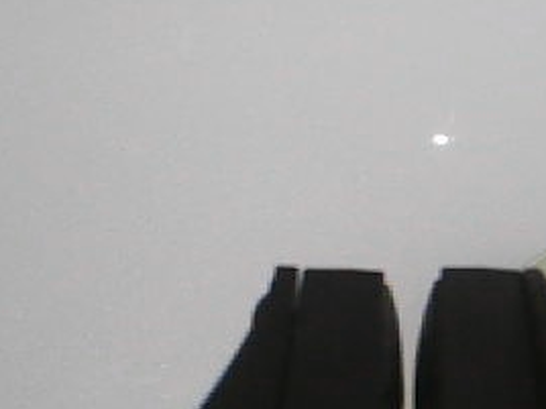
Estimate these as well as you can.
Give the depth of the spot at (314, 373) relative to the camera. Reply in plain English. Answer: Looks like 3.7 inches.
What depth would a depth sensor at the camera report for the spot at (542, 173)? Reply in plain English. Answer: Its depth is about 21.6 inches.
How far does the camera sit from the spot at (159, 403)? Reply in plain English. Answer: 17.1 inches, roughly.
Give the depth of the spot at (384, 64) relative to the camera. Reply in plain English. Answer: It's roughly 25.0 inches from the lens.
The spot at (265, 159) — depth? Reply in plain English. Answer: 22.0 inches from the camera.
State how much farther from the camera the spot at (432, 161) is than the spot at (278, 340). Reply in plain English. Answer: 18.0 inches, approximately.
